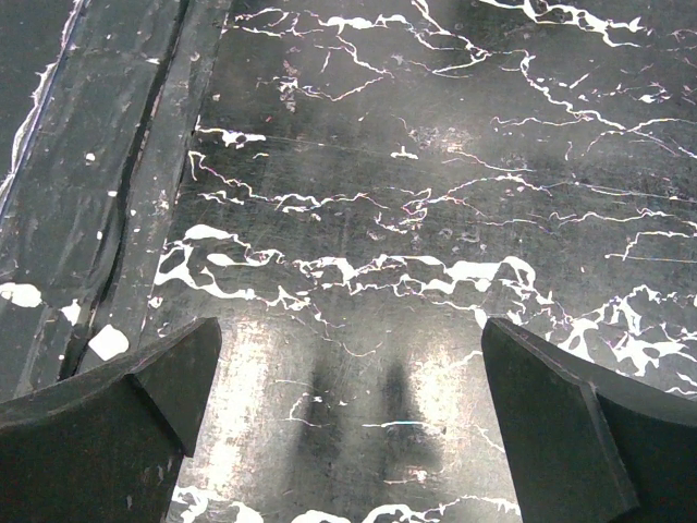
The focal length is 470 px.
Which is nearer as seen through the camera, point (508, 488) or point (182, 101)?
point (508, 488)

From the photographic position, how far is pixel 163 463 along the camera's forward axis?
4.26 inches

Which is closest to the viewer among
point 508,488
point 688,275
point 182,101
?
point 508,488

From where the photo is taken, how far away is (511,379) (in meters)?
0.12

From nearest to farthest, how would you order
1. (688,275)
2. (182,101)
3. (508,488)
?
(508,488), (688,275), (182,101)

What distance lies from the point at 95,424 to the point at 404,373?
0.634 ft

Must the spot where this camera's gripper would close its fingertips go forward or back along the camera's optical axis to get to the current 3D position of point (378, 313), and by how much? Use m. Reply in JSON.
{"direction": "forward", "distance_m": 0.116}

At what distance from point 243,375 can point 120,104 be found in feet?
0.63

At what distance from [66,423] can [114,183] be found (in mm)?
250

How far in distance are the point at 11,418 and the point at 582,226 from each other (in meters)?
0.28

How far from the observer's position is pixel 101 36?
31.8 cm

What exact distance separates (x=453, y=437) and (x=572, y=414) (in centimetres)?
17.3

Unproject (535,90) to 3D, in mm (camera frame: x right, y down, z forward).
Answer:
(121, -110, 303)

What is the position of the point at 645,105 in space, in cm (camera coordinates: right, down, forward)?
(19.1, -10.1, 30.0)

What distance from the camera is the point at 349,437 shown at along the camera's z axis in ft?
0.81

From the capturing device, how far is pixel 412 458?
0.24 metres

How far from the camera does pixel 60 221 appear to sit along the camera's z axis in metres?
0.28

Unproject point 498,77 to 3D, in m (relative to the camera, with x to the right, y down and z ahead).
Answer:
(0.098, -0.119, 0.306)

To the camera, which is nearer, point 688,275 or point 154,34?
point 688,275

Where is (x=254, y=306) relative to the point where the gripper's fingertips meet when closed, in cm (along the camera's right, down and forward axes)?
(-5.3, 0.5, 11.7)

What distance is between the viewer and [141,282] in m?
0.28

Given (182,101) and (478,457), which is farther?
(182,101)

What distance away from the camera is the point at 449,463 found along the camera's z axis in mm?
243

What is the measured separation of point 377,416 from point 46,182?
24.2 centimetres

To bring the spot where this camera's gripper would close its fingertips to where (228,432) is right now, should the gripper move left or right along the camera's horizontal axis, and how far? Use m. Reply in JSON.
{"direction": "left", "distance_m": 0.064}

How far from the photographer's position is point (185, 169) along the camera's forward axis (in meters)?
0.29

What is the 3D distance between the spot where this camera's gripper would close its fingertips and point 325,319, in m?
0.12
